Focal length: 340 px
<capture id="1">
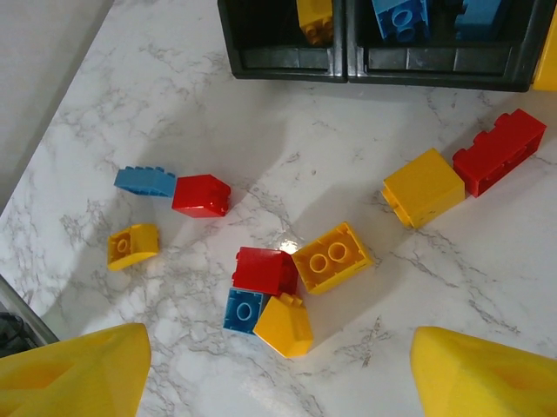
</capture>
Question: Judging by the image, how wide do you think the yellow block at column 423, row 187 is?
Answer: 44 mm

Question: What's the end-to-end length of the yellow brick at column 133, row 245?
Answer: 57 mm

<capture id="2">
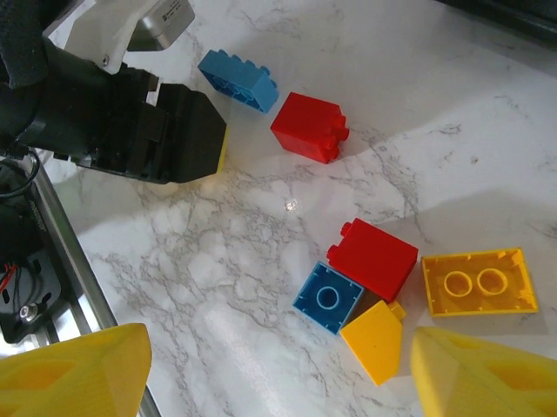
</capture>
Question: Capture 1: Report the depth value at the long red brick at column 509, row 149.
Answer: 198 mm

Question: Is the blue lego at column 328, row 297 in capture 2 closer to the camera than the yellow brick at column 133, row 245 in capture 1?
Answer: yes

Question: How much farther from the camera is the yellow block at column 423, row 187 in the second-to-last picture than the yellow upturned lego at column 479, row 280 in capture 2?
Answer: 40 mm

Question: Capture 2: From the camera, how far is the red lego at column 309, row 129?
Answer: 226 mm

